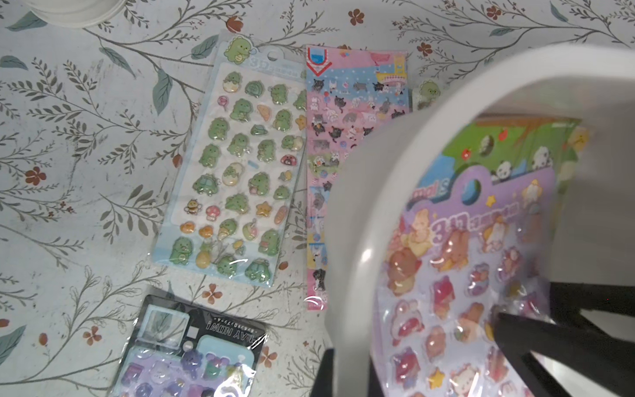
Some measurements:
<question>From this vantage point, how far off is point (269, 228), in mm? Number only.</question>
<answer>246</answer>
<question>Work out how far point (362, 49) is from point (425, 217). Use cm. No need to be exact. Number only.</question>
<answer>23</answer>
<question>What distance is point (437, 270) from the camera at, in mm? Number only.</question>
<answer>108</answer>
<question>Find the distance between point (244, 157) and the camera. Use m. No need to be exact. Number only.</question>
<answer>0.26</answer>
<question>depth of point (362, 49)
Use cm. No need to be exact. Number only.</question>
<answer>28</answer>
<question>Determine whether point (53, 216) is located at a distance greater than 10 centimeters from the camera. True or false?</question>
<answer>True.</answer>
